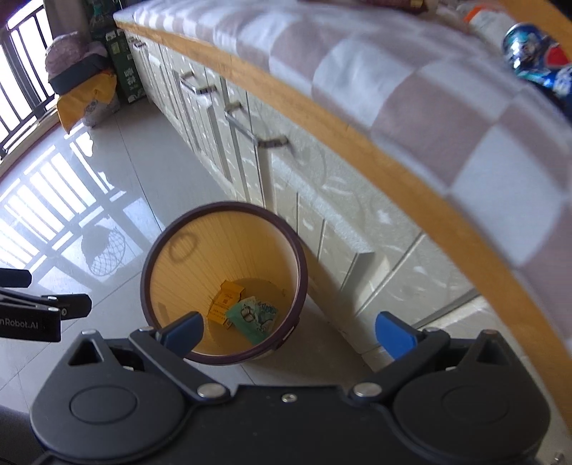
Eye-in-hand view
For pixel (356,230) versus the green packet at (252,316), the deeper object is the green packet at (252,316).
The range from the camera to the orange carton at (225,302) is 0.569 m.
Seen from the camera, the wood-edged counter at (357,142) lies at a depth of 0.129 m.
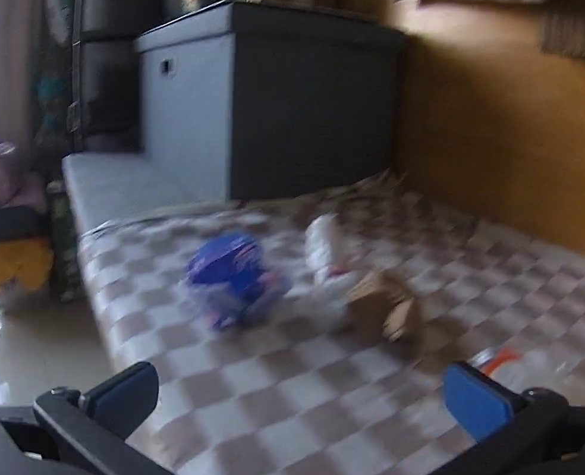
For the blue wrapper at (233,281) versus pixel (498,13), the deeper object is pixel (498,13).
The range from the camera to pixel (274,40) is 0.660 m.
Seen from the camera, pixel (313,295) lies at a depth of 0.502 m.
